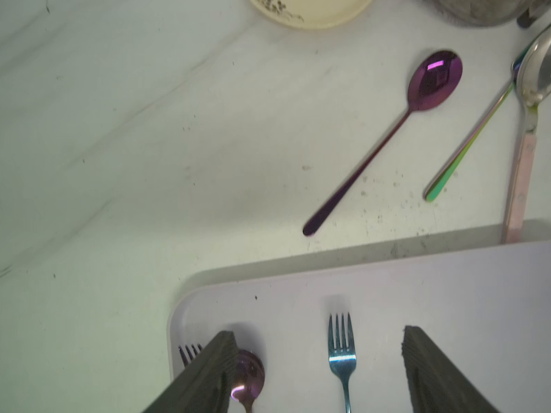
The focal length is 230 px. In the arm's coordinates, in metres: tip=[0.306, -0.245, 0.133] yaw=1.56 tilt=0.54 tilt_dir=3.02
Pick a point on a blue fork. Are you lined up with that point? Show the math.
Blue fork: at (341, 350)
Spot straight below the gripper: (295, 275)
Gap right in the picture ≈ 0.040 m
Gap up in the picture ≈ -0.060 m
Picture right, in the arm's axes = (cos(yaw), sin(yaw)) = (cos(1.56), sin(1.56)) = (0.011, 1.000)
Picture up, in the arm's axes = (-sin(yaw), cos(yaw)) = (-1.000, 0.011)
Move = gap right * picture right + gap up * picture up = 0.040 * (0.011, 1.000) + (-0.060) * (-1.000, 0.011) = (0.060, 0.039) m
Goal = tip + move = (0.306, -0.245) + (0.060, 0.039) = (0.366, -0.206) m
Distance to move = sqrt(0.060^2 + 0.039^2) = 0.072 m
Lined up (within 0.02 m)? 0.072 >= 0.02, so no
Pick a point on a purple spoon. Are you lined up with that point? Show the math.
Purple spoon: at (437, 75)
Spot straight below the gripper: (295, 275)
Gap right in the picture ≈ 0.129 m
Gap up in the picture ≈ 0.169 m
Picture right, in the arm's axes = (cos(yaw), sin(yaw)) = (cos(1.56), sin(1.56)) = (0.011, 1.000)
Picture up, in the arm's axes = (-sin(yaw), cos(yaw)) = (-1.000, 0.011)
Move = gap right * picture right + gap up * picture up = 0.129 * (0.011, 1.000) + 0.169 * (-1.000, 0.011) = (-0.168, 0.131) m
Goal = tip + move = (0.306, -0.245) + (-0.168, 0.131) = (0.138, -0.114) m
Distance to move = sqrt((-0.168)^2 + 0.131^2) = 0.213 m
Lined up (within 0.02 m)? 0.213 >= 0.02, so no
